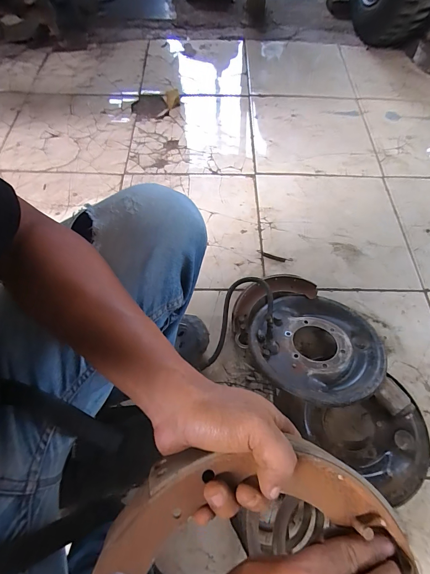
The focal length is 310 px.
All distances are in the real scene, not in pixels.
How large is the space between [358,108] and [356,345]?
860 millimetres

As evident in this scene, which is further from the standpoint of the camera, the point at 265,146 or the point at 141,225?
the point at 265,146

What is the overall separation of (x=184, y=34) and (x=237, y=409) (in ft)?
5.132

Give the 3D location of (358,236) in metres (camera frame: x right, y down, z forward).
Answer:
(0.393, -0.137, 0.862)

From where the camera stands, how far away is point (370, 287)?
2.620 feet

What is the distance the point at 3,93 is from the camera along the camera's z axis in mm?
1089

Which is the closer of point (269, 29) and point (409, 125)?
point (409, 125)

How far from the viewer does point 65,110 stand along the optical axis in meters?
1.076

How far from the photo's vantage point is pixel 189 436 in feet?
0.726

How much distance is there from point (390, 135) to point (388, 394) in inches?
33.63

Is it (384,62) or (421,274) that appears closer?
(421,274)

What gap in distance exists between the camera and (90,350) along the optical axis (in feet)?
0.858

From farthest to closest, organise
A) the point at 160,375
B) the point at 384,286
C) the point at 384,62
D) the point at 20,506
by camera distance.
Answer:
the point at 384,62
the point at 384,286
the point at 20,506
the point at 160,375

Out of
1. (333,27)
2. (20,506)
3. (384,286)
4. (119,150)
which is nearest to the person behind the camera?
(20,506)

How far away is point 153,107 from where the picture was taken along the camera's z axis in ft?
3.591

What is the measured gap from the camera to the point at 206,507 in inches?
8.67

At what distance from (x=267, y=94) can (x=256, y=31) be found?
30.1 cm

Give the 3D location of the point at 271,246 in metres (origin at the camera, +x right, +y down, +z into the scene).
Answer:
(0.150, -0.107, 0.844)

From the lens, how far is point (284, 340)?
26.49 inches

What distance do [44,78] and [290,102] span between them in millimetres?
889

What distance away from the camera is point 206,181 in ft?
3.202

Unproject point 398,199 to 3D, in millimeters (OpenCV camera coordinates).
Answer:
(543, -257, 930)

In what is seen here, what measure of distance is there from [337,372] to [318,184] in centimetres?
59.7
